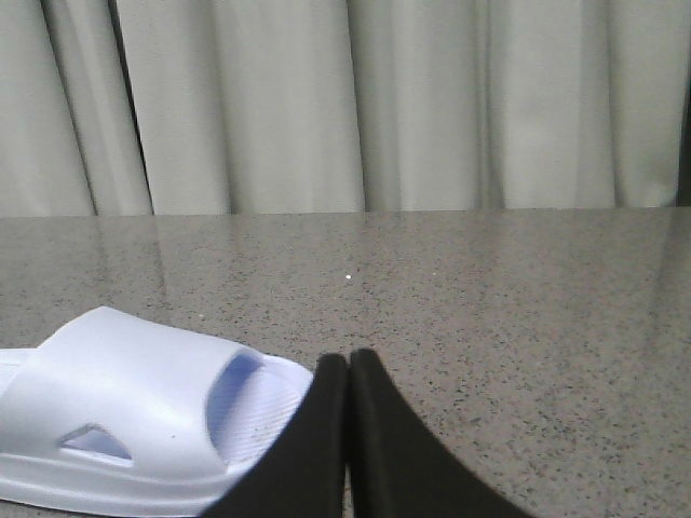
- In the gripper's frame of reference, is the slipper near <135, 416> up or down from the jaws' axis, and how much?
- Down by 6.9cm
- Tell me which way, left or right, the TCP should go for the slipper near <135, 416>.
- Left
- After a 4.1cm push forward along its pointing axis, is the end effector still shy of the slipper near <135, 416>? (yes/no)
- Yes
